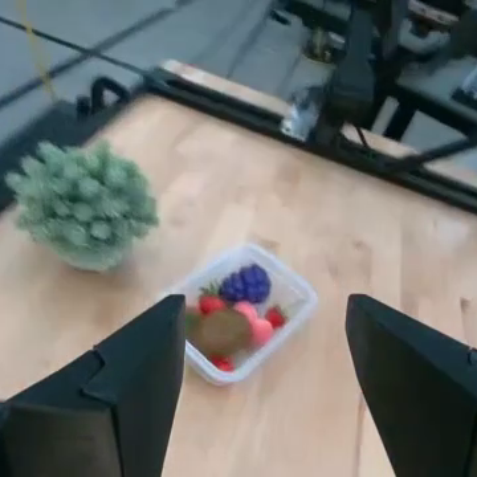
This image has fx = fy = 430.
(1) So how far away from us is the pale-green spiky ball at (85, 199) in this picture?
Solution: 435 mm
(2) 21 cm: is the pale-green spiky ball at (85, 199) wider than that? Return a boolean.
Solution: false
